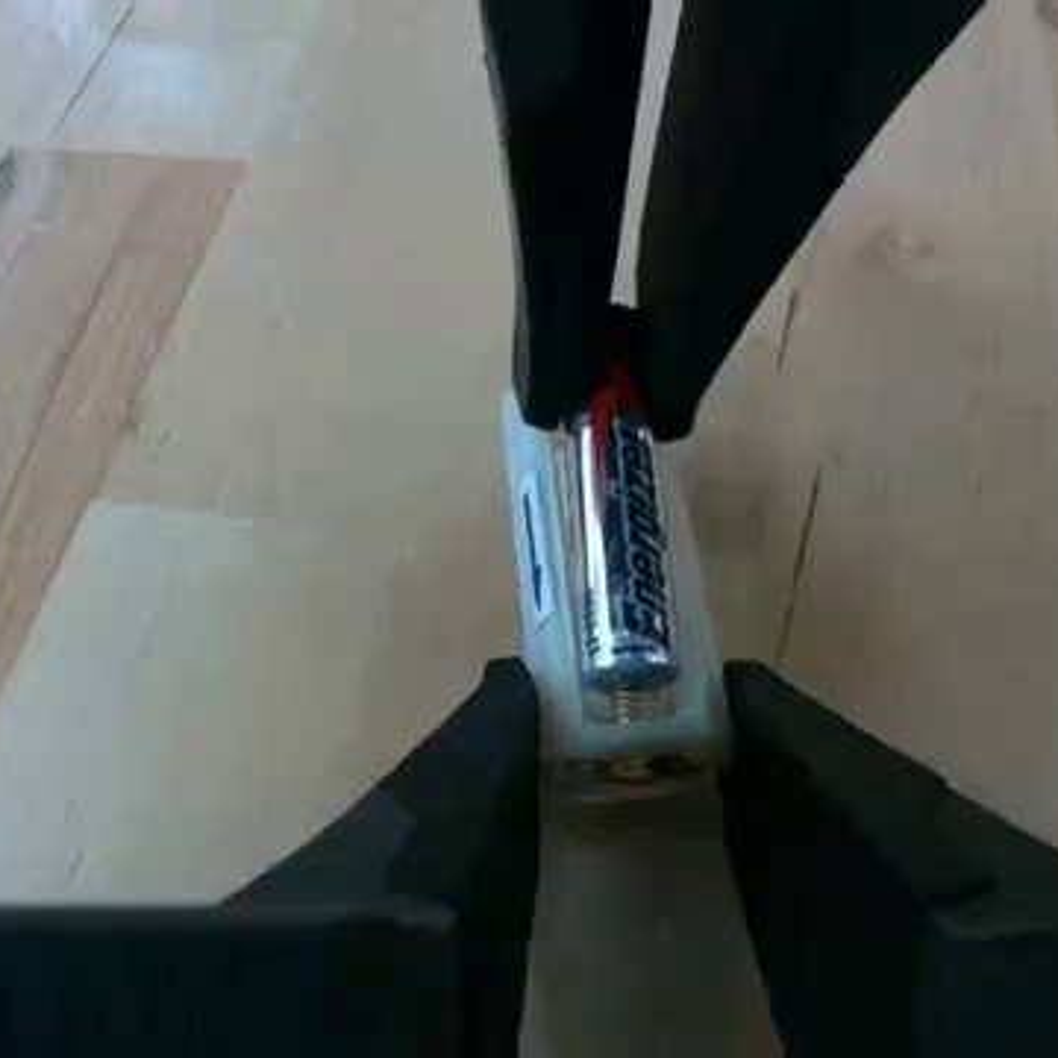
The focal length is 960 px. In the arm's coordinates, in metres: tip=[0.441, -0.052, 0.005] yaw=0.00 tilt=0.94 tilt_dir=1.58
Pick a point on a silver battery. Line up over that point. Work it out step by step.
Silver battery: at (627, 559)
Spot straight below the gripper: (630, 702)
Error right in the picture: about -0.001 m
Error up in the picture: about 0.007 m
Picture right, in the arm's axes = (cos(yaw), sin(yaw)) = (cos(0.00), sin(0.00)) = (1.000, 0.000)
Picture up, in the arm's axes = (-sin(yaw), cos(yaw)) = (0.000, 1.000)
Move = error right * picture right + error up * picture up = -0.001 * (1.000, 0.000) + 0.007 * (0.000, 1.000) = (-0.001, 0.007) m
Target = tip + move = (0.441, -0.052) + (-0.001, 0.007) = (0.440, -0.045) m
Distance to move = sqrt((-0.001)^2 + 0.007^2) = 0.007 m
Lined up to begin with (within 0.02 m)? 0.007 < 0.02, so yes
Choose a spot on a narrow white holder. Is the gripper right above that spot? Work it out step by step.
Narrow white holder: at (536, 565)
Spot straight below the gripper: (630, 702)
Error right in the picture: about -0.011 m
Error up in the picture: about 0.011 m
Picture right, in the arm's axes = (cos(yaw), sin(yaw)) = (cos(0.00), sin(0.00)) = (1.000, 0.000)
Picture up, in the arm's axes = (-sin(yaw), cos(yaw)) = (0.000, 1.000)
Move = error right * picture right + error up * picture up = -0.011 * (1.000, 0.000) + 0.011 * (0.000, 1.000) = (-0.011, 0.011) m
Target = tip + move = (0.441, -0.052) + (-0.011, 0.011) = (0.430, -0.041) m
Distance to move = sqrt((-0.011)^2 + 0.011^2) = 0.016 m
Lined up (within 0.02 m)? 0.016 < 0.02, so yes
